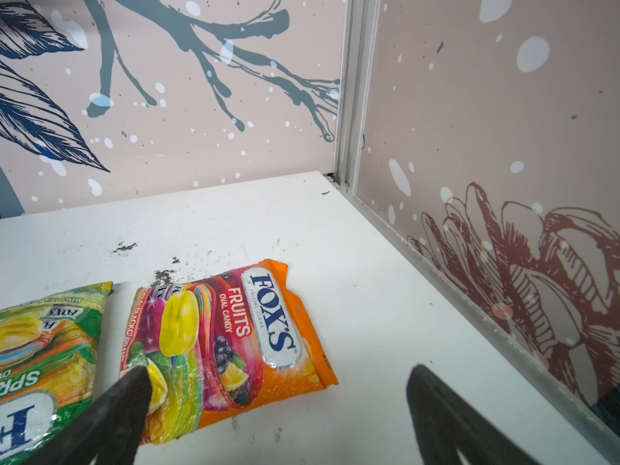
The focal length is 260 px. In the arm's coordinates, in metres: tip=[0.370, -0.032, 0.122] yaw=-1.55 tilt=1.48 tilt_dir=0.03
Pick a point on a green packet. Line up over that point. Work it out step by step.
Green packet: pixel (0, 388)
Going straight down, the gripper lands: below the picture
Offset right in the picture ~ -0.190 m
Offset up in the picture ~ 0.040 m
Picture right, in the arm's axes = (cos(yaw), sin(yaw)) = (cos(-1.55), sin(-1.55)) = (0.021, -1.000)
Picture up, in the arm's axes = (-sin(yaw), cos(yaw)) = (1.000, 0.021)
Move = offset right * picture right + offset up * picture up = -0.190 * (0.021, -1.000) + 0.040 * (1.000, 0.021) = (0.036, 0.191) m
Goal = tip + move = (0.370, -0.032) + (0.036, 0.191) = (0.406, 0.159) m
Length of the move = sqrt(0.036**2 + 0.191**2) = 0.194 m
Lined up before moving (within 0.02 m)? 0.194 >= 0.02, so no
